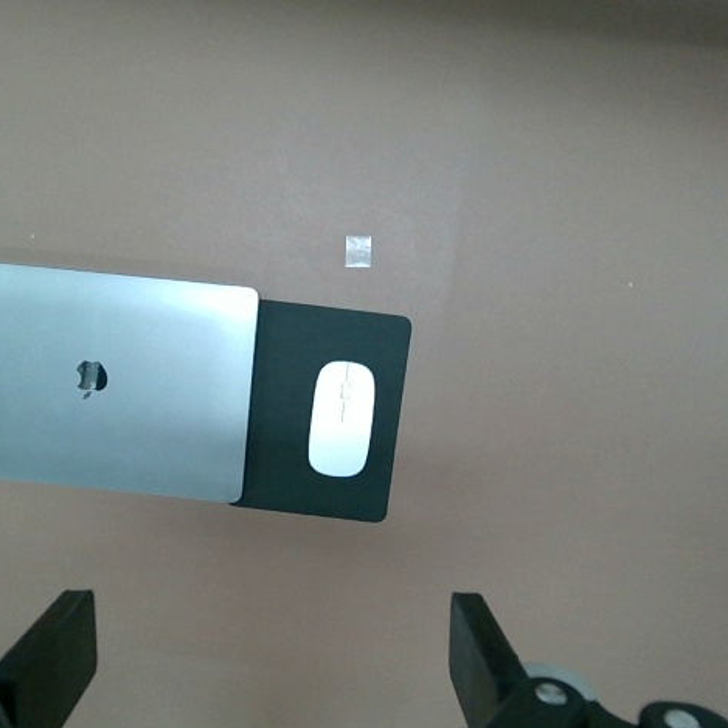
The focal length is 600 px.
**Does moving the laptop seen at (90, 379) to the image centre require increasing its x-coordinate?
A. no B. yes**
B

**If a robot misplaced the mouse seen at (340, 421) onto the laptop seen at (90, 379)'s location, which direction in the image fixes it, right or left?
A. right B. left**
A

